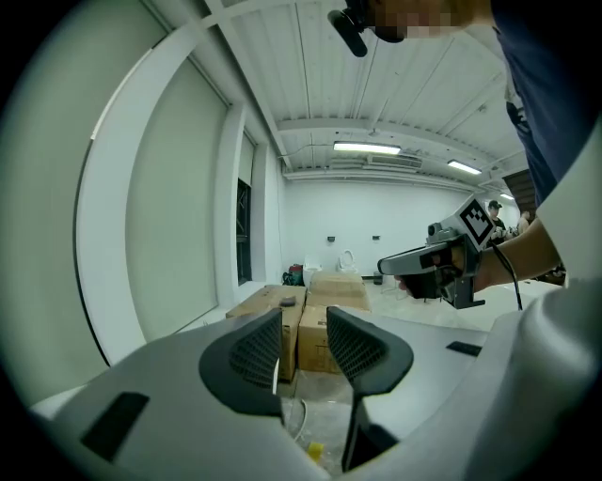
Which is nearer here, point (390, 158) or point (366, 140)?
point (366, 140)

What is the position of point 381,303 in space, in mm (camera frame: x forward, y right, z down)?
(2095, 1353, 1086)

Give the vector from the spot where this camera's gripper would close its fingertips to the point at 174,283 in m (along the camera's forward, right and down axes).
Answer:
(0.615, -0.845, 0.232)

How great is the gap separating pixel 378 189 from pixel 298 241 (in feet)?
8.089

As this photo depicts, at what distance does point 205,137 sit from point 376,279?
3.931m

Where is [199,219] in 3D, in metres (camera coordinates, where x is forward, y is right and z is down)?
(0.981, -0.811, -0.166)

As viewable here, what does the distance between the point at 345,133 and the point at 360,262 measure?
9.296 ft

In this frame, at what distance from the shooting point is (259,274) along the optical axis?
1.991 meters

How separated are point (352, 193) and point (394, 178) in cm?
112.9

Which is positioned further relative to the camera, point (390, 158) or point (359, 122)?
point (390, 158)

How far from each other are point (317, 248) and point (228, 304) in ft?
8.300

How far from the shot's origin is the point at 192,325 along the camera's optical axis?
0.797m

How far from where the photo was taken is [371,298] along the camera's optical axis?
2.358 meters

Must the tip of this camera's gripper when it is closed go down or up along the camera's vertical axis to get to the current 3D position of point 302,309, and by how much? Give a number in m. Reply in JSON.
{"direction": "down", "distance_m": 0.517}

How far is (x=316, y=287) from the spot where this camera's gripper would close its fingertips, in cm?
128.7

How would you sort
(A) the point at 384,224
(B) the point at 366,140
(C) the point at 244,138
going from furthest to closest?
(A) the point at 384,224, (B) the point at 366,140, (C) the point at 244,138

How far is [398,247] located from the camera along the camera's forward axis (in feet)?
10.679

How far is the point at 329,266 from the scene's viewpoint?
341.7cm

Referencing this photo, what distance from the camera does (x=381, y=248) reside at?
3302 millimetres

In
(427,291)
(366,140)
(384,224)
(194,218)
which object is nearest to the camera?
(427,291)

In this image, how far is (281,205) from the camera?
2.980 metres

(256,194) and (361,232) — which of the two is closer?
(256,194)

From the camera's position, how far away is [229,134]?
1108 millimetres

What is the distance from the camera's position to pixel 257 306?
100.7cm

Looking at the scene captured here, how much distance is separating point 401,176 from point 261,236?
3.422 meters

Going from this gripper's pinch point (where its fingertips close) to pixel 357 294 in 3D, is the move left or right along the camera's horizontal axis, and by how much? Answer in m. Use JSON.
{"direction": "right", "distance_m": 0.513}

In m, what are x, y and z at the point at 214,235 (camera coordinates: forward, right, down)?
(1.145, -0.771, -0.043)
